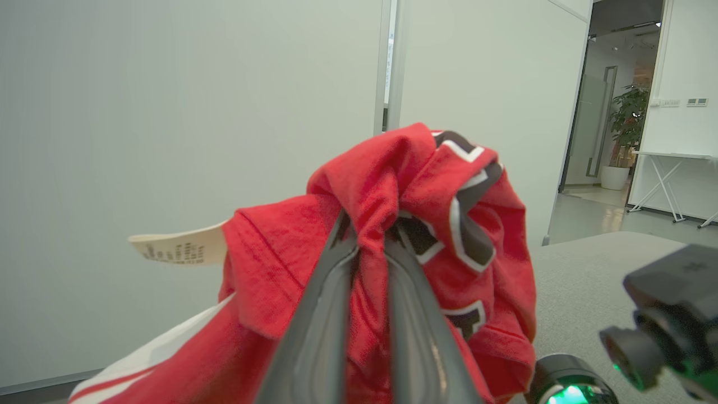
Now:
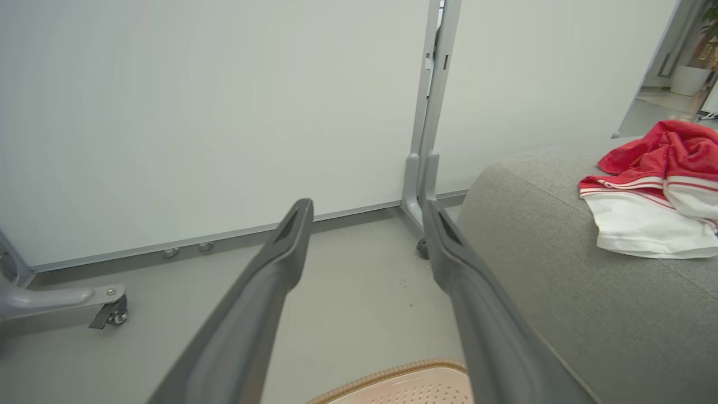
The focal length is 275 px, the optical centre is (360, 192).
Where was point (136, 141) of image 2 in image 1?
[111, 262]
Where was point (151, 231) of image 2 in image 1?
[107, 348]
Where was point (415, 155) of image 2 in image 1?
hidden
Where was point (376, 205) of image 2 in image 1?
hidden
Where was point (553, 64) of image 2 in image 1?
hidden
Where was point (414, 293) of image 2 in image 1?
out of view
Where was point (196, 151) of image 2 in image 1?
[166, 270]
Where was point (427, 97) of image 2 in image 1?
hidden
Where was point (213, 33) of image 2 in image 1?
[197, 176]
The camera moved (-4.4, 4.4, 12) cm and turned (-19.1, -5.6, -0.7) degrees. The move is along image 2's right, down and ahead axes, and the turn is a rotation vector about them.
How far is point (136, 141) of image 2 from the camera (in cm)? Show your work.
In image 1: (111, 262)
Lens distortion: too large to triangulate
Estimated depth ≈ 53.0 cm
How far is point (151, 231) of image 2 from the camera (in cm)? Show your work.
In image 1: (107, 348)
Lens distortion: too large to triangulate
Estimated depth ≈ 62.7 cm
